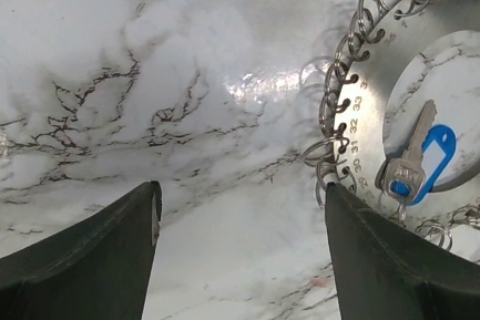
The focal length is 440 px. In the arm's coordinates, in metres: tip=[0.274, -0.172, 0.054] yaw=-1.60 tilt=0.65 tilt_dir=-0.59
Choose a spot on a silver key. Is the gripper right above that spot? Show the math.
Silver key: pixel (404, 176)
Spot straight below the gripper: (208, 152)
Gap right in the picture ≈ 0.098 m
Gap up in the picture ≈ -0.024 m
Picture right, in the arm's axes = (cos(yaw), sin(yaw)) = (cos(-1.60), sin(-1.60)) = (-0.029, -1.000)
Picture up, in the arm's axes = (-sin(yaw), cos(yaw)) = (1.000, -0.029)
Move = gap right × picture right + gap up × picture up = 0.098 × (-0.029, -1.000) + (-0.024) × (1.000, -0.029) = (-0.027, -0.097) m
Goal = tip + move = (0.274, -0.172) + (-0.027, -0.097) = (0.247, -0.269) m
Length of the move = √((-0.027)² + (-0.097)²) = 0.101 m
Lined up (within 0.02 m)? 0.101 ≥ 0.02, so no
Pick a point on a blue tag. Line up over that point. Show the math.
Blue tag: pixel (440, 133)
Spot straight below the gripper: (208, 152)
Gap right in the picture ≈ 0.125 m
Gap up in the picture ≈ -0.007 m, after correcting for the viewing angle (in raw pixels, the point is above the landing spot)
Picture right, in the arm's axes = (cos(yaw), sin(yaw)) = (cos(-1.60), sin(-1.60)) = (-0.029, -1.000)
Picture up, in the arm's axes = (-sin(yaw), cos(yaw)) = (1.000, -0.029)
Move = gap right × picture right + gap up × picture up = 0.125 × (-0.029, -1.000) + (-0.007) × (1.000, -0.029) = (-0.011, -0.125) m
Goal = tip + move = (0.274, -0.172) + (-0.011, -0.125) = (0.263, -0.297) m
Length of the move = √((-0.011)² + (-0.125)²) = 0.125 m
Already lined up (within 0.02 m)? 0.125 ≥ 0.02, so no
